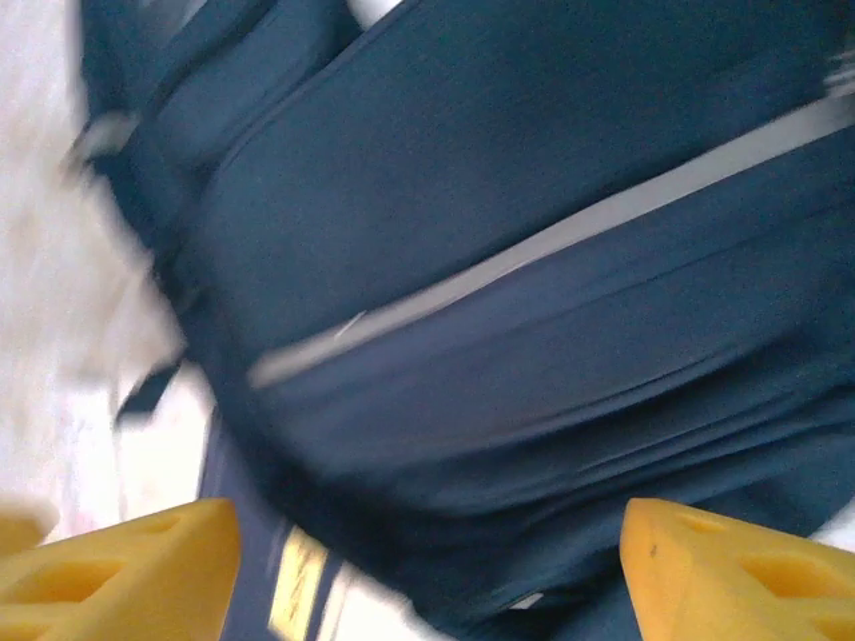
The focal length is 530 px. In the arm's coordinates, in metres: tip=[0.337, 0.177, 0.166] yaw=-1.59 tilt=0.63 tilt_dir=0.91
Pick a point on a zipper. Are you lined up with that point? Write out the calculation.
Zipper: at (823, 116)
Going straight down, the gripper lands at: (568, 411)
Offset right in the image ≈ 0.064 m
Offset up in the image ≈ 0.085 m
Image right, in the arm's axes = (cos(yaw), sin(yaw)) = (cos(-1.59), sin(-1.59)) = (-0.019, -1.000)
Image up, in the arm's axes = (-sin(yaw), cos(yaw)) = (1.000, -0.019)
Move = offset right × image right + offset up × image up = 0.064 × (-0.019, -1.000) + 0.085 × (1.000, -0.019) = (0.084, -0.066) m
New position = tip + move = (0.337, 0.177) + (0.084, -0.066) = (0.421, 0.111) m
Length of the move = √(0.084² + (-0.066)²) = 0.107 m
Lined up (within 0.02 m)? 0.107 ≥ 0.02, so no
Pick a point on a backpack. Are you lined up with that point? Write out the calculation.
Backpack: at (502, 270)
Going straight down, the gripper lands at: (568, 411)
Offset right in the image ≈ -0.023 m
Offset up in the image ≈ 0.046 m
Image right, in the arm's axes = (cos(yaw), sin(yaw)) = (cos(-1.59), sin(-1.59)) = (-0.019, -1.000)
Image up, in the arm's axes = (-sin(yaw), cos(yaw)) = (1.000, -0.019)
Move = offset right × image right + offset up × image up = -0.023 × (-0.019, -1.000) + 0.046 × (1.000, -0.019) = (0.046, 0.022) m
New position = tip + move = (0.337, 0.177) + (0.046, 0.022) = (0.383, 0.199) m
Length of the move = √(0.046² + 0.022²) = 0.051 m
Lined up (within 0.02 m)? 0.051 ≥ 0.02, so no
